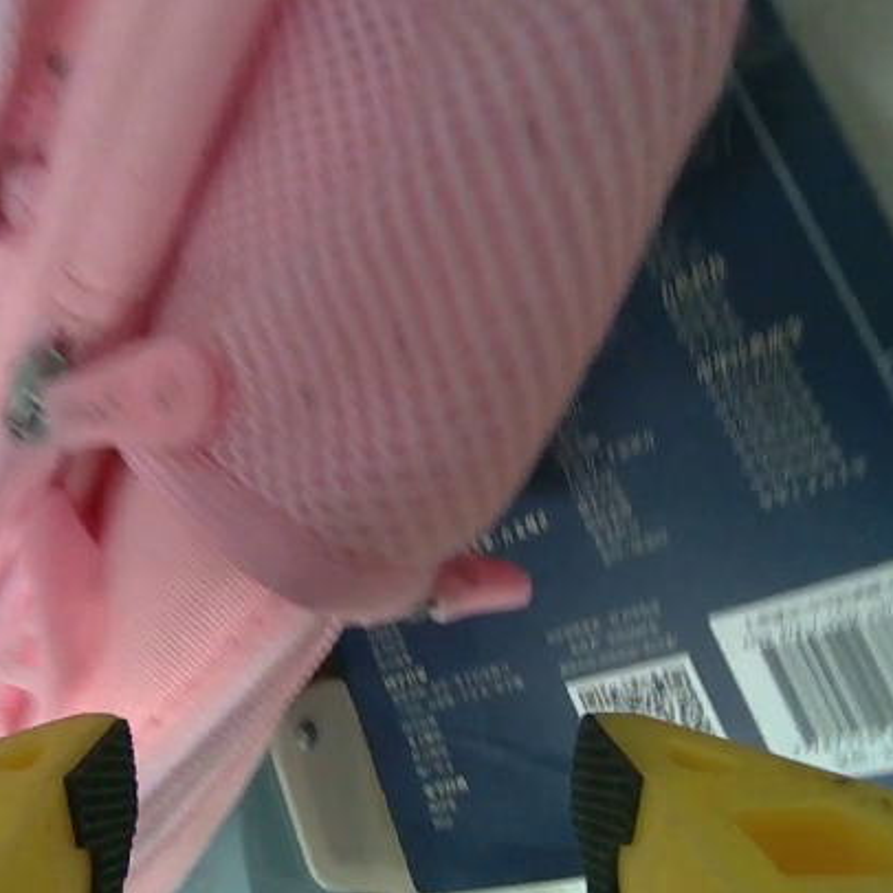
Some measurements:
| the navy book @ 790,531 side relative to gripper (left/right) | right |
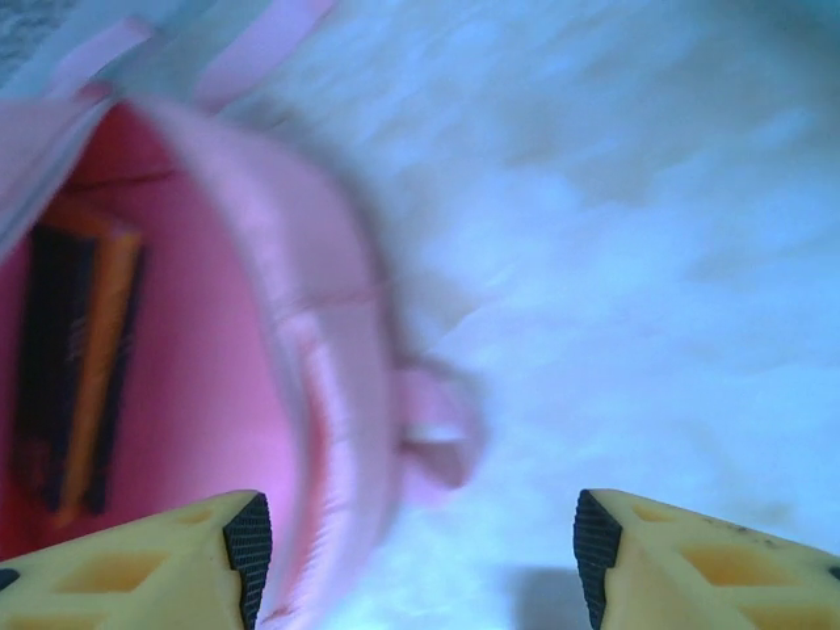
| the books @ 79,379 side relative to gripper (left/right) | left |
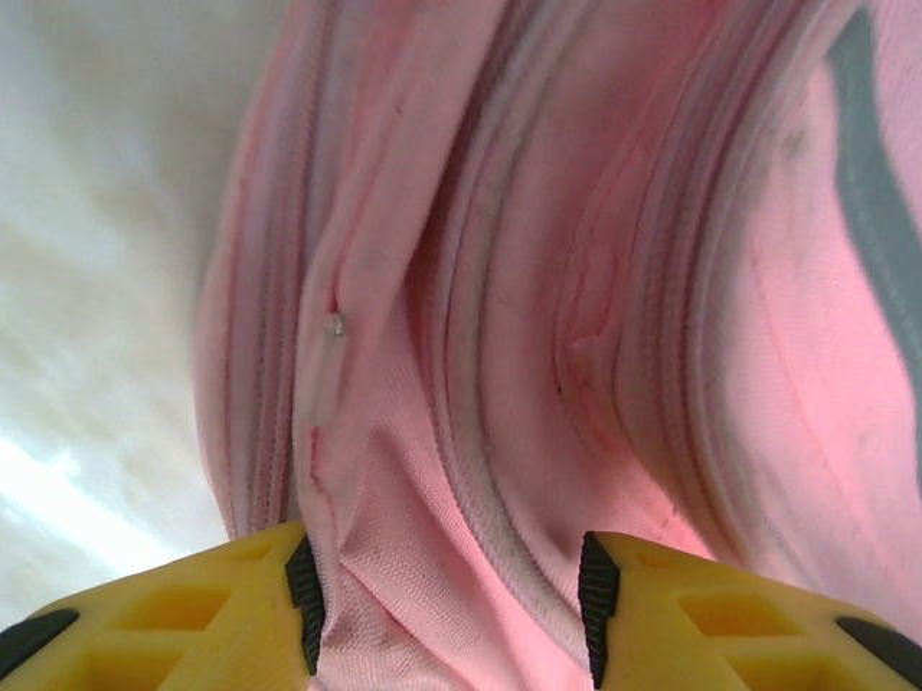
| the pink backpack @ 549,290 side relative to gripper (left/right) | right |
